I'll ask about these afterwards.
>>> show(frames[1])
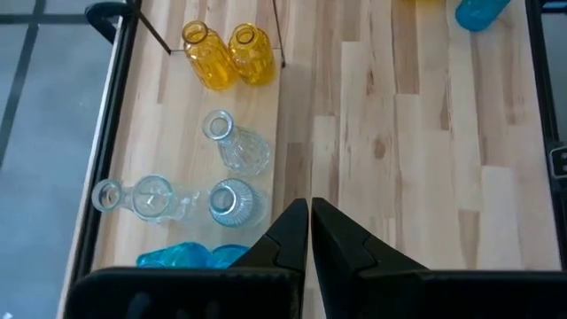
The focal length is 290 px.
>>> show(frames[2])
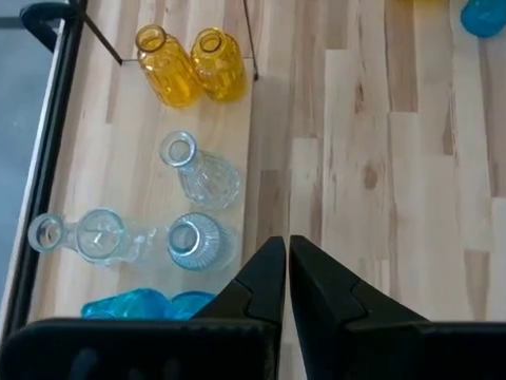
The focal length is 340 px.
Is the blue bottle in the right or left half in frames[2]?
Right.
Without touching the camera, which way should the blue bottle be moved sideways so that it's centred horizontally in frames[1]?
Left.
